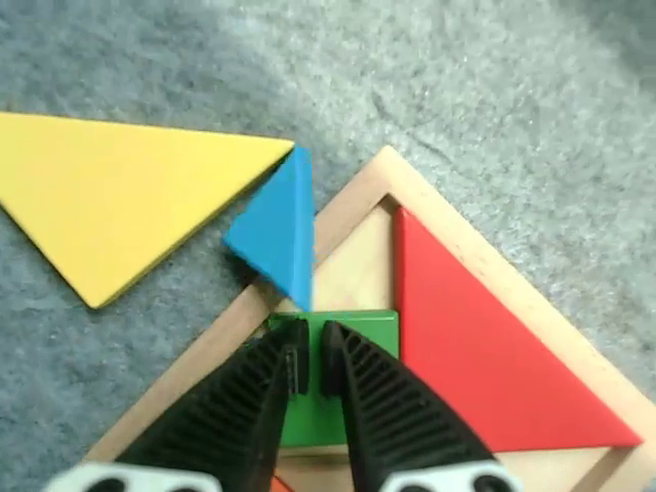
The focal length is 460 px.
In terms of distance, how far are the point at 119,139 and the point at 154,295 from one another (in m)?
0.043

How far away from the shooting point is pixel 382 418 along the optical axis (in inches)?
3.43

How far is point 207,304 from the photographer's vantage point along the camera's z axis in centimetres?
13.1

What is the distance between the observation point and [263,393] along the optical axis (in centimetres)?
9.3

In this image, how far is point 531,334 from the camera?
0.418 feet

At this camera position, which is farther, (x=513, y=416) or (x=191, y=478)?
(x=513, y=416)

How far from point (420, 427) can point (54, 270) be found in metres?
0.106

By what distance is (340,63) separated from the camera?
5.21 inches

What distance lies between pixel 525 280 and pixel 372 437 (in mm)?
68

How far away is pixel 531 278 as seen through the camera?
137mm

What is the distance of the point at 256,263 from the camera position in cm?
11.5

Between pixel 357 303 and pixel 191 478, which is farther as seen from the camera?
pixel 357 303

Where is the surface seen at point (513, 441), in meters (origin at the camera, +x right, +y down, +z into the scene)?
(0.047, 0.053, 0.127)

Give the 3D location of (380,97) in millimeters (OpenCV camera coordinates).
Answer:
(12, -43, 133)

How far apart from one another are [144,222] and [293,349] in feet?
0.171

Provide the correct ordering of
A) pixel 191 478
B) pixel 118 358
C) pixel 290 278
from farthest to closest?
1. pixel 118 358
2. pixel 290 278
3. pixel 191 478

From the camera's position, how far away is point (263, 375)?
3.80 inches
